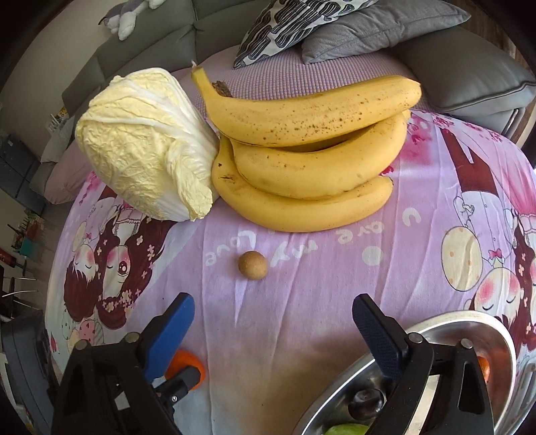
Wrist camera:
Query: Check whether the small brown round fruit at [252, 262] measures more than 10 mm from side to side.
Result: Yep
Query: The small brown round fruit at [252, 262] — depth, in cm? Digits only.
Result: 16.7
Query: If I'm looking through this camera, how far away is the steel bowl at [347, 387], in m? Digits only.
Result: 0.111
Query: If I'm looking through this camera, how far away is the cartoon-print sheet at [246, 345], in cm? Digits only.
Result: 16.0
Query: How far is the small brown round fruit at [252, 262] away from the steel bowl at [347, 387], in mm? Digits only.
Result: 125
